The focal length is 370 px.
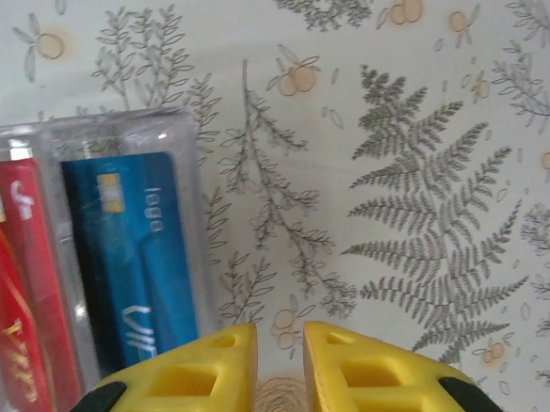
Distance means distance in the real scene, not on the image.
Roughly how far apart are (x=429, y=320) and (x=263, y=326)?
87mm

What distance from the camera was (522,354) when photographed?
206 millimetres

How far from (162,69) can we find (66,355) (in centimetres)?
10.1

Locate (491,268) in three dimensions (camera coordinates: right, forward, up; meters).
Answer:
(0.113, 0.191, -0.033)

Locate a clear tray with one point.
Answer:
[115,132]

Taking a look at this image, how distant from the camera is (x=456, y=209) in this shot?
0.592 ft

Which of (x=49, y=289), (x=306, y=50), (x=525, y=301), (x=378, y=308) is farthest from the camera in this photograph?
(x=525, y=301)

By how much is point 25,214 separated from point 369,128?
0.132 meters

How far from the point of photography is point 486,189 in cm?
18.3

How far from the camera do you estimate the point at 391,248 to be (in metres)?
0.174

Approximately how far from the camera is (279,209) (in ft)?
0.518

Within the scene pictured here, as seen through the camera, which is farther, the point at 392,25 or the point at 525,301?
the point at 525,301

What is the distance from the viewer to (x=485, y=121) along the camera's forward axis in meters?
0.177

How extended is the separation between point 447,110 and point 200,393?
0.526 ft

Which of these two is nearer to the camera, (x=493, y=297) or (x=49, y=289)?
(x=49, y=289)

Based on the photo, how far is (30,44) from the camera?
4.97 inches

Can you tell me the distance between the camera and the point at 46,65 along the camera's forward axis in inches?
5.05

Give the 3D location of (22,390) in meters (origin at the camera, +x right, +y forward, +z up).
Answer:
(-0.082, 0.119, -0.060)
